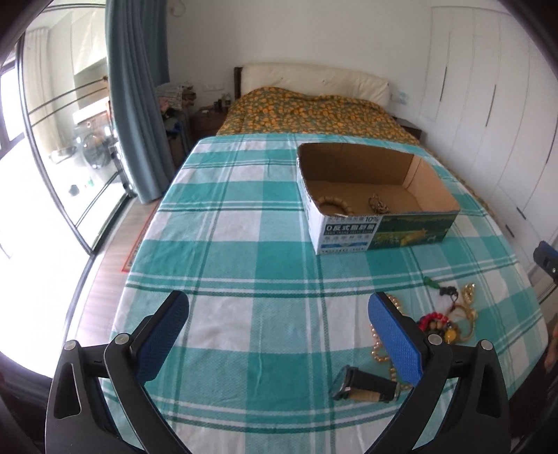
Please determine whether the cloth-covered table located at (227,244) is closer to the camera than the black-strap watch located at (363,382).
Nope.
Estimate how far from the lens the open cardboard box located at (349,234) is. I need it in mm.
Somewhere near 293 mm.
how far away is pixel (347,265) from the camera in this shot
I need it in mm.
306 mm from the camera.
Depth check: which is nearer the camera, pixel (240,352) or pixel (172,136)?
The closer one is pixel (240,352).
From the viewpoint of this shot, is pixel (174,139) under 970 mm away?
Nope.
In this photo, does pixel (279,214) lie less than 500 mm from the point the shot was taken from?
Yep.
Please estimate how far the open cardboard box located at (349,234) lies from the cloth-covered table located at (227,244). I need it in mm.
About 185 mm apart.
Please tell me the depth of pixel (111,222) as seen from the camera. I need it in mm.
Estimated at 1408 mm.
